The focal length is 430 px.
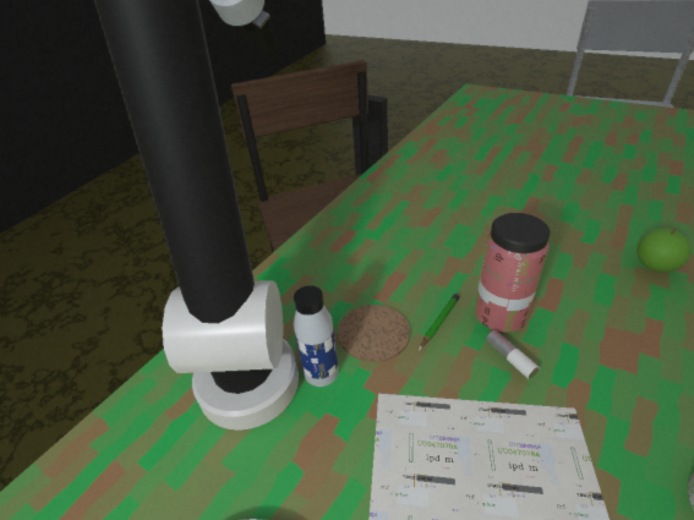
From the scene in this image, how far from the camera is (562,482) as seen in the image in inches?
15.96

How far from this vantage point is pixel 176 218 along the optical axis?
1.143 ft

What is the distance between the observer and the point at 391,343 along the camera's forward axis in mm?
539

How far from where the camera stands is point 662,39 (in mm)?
1729

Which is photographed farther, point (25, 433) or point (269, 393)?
point (25, 433)

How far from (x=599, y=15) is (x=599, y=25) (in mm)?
37

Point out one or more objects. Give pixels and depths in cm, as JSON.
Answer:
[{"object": "battery", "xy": [512, 354], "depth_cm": 50.0}, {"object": "pen", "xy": [440, 319], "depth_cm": 55.6}, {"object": "bottle", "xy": [315, 337], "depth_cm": 44.5}, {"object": "coaster", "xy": [373, 333], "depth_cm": 55.3}]

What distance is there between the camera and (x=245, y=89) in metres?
1.24

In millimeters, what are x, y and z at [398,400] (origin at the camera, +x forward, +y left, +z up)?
(481, -58, -158)

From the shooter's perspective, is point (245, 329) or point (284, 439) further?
point (284, 439)

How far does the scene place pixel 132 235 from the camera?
217.8 cm

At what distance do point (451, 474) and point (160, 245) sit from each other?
6.515ft

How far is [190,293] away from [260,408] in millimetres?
150

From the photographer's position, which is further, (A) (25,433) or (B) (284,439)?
(A) (25,433)

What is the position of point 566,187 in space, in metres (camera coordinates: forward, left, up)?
(0.791, -0.403, 0.133)

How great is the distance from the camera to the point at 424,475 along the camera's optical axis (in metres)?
0.42

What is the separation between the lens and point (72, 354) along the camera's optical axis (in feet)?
5.25

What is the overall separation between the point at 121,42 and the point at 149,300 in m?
1.69
